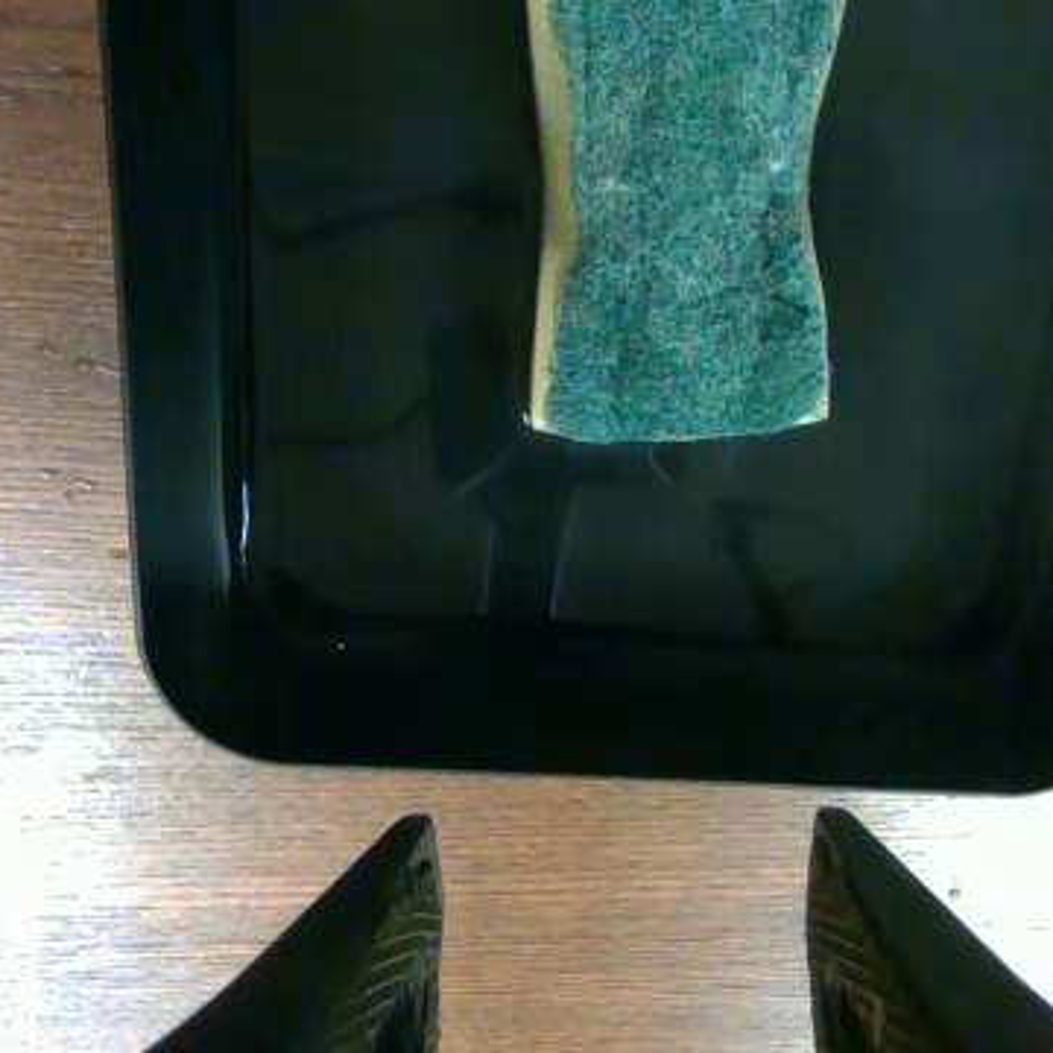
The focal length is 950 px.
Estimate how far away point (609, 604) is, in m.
0.210
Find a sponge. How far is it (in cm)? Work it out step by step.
Location: (682, 331)
Endpoints: (545, 220), (808, 220)
Size in the image = 808 - 545 = 263 px
True size ≈ 4.6 cm
Depth = focal length × true size / size in the image = 950 × 4.6 / 263 = 16.6 cm
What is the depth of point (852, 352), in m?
0.195
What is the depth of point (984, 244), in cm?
19.0
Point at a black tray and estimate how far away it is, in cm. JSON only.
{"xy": [852, 601], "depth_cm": 21.3}
